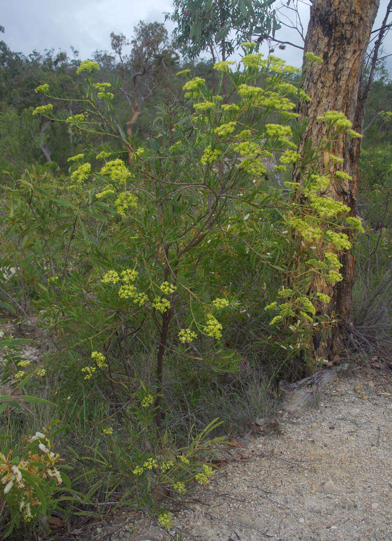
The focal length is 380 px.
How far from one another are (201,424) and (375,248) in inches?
89.8

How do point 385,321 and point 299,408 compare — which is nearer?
point 299,408

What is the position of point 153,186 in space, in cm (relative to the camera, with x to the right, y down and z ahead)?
(-21, -42, 190)

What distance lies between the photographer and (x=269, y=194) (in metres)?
1.98

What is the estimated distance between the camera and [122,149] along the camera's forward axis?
6.77 feet

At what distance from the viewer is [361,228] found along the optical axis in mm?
1644

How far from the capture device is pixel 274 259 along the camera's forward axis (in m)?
2.38

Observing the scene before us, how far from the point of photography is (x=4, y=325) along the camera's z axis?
9.40 feet

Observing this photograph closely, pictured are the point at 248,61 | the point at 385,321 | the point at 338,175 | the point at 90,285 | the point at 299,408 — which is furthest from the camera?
the point at 385,321

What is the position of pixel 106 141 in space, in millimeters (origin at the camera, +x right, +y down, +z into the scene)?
(-3946, -5701, 16797)

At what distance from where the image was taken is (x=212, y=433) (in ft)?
7.63

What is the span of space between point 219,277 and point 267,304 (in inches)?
18.9

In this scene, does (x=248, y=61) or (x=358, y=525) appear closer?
(x=248, y=61)

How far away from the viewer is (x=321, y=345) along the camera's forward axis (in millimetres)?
2686

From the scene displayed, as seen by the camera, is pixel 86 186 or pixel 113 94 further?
pixel 86 186

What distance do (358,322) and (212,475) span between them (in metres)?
1.70

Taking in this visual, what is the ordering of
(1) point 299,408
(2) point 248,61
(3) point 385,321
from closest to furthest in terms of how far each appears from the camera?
(2) point 248,61 → (1) point 299,408 → (3) point 385,321

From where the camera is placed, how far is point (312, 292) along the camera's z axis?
2.62m

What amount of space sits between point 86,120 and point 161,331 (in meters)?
1.11

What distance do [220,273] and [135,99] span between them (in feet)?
62.0

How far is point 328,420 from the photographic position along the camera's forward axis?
7.66 feet

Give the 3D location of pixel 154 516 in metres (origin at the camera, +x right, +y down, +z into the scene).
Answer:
(-0.18, 1.07, 1.65)

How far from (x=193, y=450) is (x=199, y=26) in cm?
1019
